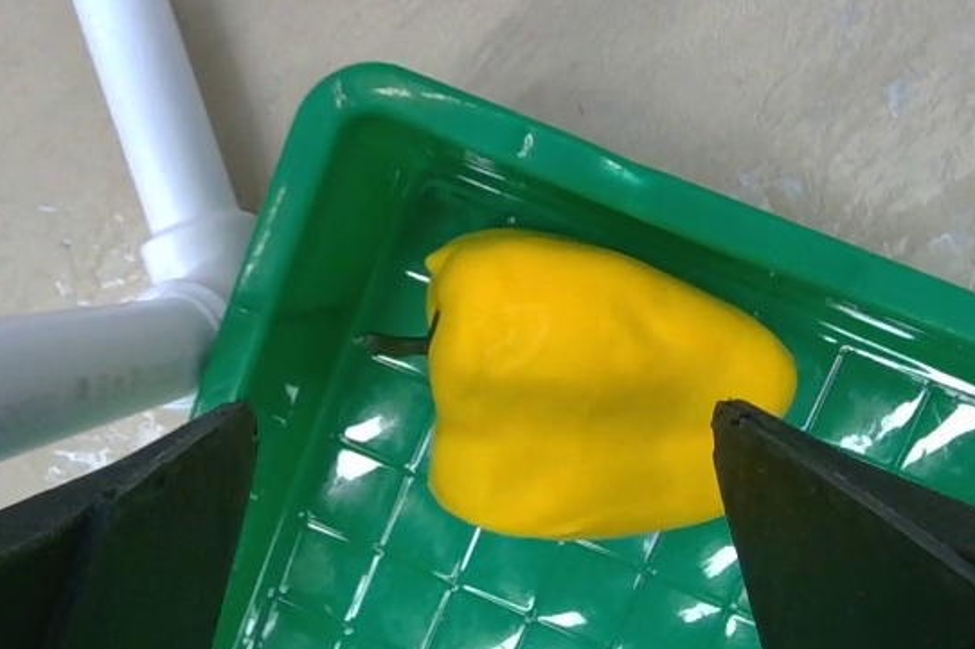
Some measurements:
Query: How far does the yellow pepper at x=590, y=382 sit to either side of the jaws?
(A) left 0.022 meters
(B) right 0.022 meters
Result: B
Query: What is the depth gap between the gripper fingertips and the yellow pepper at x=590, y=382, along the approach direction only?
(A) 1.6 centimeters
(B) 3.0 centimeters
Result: A
